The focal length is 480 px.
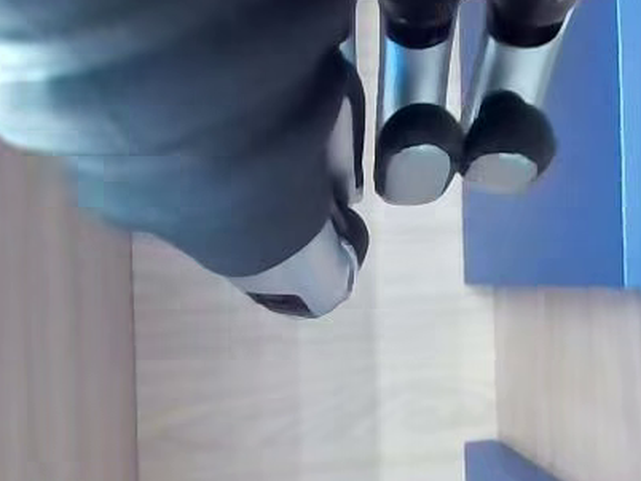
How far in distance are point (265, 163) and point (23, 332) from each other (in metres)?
0.260

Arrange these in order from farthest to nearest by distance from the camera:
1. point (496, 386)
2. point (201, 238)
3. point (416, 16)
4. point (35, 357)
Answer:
1. point (496, 386)
2. point (35, 357)
3. point (416, 16)
4. point (201, 238)

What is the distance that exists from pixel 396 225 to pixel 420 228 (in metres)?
0.026

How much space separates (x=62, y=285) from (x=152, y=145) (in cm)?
29.6

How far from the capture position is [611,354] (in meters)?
0.309

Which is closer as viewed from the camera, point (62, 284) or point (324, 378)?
point (62, 284)

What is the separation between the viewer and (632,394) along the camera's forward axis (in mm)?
292

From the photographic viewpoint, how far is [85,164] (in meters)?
0.065

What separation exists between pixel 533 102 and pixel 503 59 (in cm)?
1.6

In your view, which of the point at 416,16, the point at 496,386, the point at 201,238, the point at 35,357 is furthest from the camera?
the point at 496,386

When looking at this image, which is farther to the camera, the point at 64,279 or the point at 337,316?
the point at 337,316

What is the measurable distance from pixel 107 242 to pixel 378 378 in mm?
285

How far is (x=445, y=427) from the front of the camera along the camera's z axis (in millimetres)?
488

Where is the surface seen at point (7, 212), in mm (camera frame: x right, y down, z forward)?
(-168, -15, 257)

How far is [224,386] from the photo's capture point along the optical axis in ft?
1.504

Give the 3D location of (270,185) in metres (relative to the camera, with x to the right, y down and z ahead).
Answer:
(-0.007, -0.008, 0.071)

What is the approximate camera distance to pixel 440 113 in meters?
0.117

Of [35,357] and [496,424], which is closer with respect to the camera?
[35,357]

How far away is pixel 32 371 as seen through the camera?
27.1cm

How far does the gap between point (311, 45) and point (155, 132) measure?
2.3cm

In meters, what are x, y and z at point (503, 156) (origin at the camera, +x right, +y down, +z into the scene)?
(0.044, -0.020, 0.116)

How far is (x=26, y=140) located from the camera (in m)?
0.059

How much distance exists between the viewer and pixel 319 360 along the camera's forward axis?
0.474m
